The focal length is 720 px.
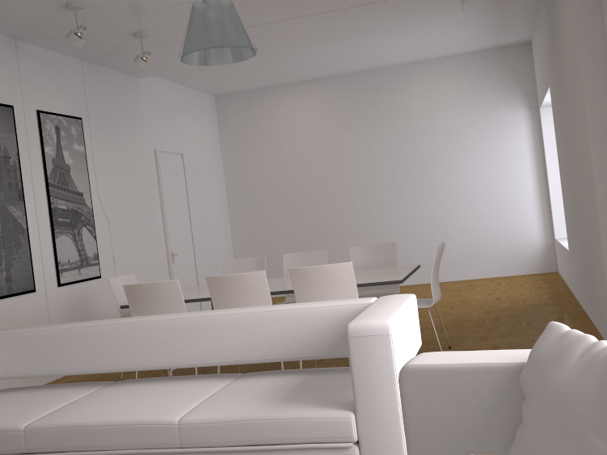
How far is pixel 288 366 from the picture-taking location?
6280mm

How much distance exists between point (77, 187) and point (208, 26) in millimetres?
4259

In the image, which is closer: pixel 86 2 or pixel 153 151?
pixel 86 2

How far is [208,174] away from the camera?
11579 mm

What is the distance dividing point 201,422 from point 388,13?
5.71 m

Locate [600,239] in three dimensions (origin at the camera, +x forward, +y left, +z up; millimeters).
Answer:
(5286, -2203, -90)

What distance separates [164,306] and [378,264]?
2.38 metres

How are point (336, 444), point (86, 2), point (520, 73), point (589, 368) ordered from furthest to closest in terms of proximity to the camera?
point (520, 73)
point (86, 2)
point (336, 444)
point (589, 368)

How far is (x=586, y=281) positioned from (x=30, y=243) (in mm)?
5276

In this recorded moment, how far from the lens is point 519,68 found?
35.5 ft

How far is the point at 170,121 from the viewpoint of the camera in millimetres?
10446

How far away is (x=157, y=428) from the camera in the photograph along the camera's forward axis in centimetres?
300

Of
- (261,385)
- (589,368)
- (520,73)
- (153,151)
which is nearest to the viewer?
(589,368)

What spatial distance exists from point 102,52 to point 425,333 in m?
4.56

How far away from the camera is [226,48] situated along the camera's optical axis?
4283 mm

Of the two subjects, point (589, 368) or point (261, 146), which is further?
point (261, 146)

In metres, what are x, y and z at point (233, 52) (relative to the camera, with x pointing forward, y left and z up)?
(4.28, 0.42, 1.04)

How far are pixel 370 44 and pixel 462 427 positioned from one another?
8346mm

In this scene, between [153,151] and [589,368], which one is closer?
[589,368]

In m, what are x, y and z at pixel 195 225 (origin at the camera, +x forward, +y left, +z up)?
(10.86, 1.64, 0.02)

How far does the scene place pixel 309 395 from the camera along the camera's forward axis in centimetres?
307

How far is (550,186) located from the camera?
10.6 metres

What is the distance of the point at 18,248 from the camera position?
21.8 feet
